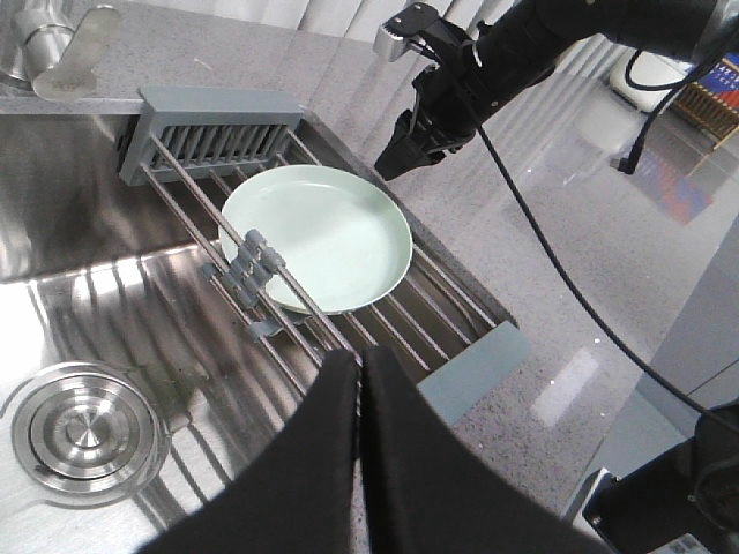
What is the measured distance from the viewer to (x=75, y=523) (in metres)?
0.420

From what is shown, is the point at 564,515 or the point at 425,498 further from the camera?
the point at 564,515

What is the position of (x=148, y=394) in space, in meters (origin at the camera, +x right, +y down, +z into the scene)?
(-0.180, 0.124, 0.503)

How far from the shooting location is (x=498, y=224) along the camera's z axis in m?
0.694

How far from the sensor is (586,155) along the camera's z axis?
3.674ft

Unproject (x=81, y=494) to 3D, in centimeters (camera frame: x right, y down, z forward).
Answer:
(-20.7, 18.3, 43.6)

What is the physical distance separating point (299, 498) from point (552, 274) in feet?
2.105

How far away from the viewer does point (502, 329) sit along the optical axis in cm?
50.8

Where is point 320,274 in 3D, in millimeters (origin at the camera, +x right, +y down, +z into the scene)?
(-32, 20, 536)

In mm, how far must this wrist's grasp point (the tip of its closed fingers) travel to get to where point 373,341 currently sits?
400

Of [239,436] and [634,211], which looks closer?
[239,436]

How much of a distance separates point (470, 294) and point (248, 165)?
0.276 m

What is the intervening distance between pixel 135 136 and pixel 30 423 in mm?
253

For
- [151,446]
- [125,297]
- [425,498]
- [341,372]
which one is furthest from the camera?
[125,297]

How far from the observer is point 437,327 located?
0.556 meters

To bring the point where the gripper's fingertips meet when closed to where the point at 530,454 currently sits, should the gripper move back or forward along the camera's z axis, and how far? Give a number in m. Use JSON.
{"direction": "forward", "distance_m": 0.309}

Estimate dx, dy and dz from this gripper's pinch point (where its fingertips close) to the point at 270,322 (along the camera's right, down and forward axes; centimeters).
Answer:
(-6.9, 2.7, 34.7)

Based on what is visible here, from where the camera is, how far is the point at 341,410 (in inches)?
3.55

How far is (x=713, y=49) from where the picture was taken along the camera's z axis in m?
0.385

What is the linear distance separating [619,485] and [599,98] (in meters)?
1.415

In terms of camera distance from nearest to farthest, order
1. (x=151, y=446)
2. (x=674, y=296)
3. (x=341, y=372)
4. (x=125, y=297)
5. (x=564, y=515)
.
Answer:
(x=341, y=372) < (x=564, y=515) < (x=151, y=446) < (x=125, y=297) < (x=674, y=296)

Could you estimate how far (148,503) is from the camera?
0.446m

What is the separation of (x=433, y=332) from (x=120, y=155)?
335mm

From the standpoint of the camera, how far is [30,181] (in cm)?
47.9

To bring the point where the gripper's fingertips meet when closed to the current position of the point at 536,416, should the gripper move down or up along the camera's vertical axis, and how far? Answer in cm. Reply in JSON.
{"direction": "down", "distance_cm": 10.2}

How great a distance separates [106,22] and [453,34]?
27.5 centimetres

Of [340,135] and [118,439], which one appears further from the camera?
[340,135]
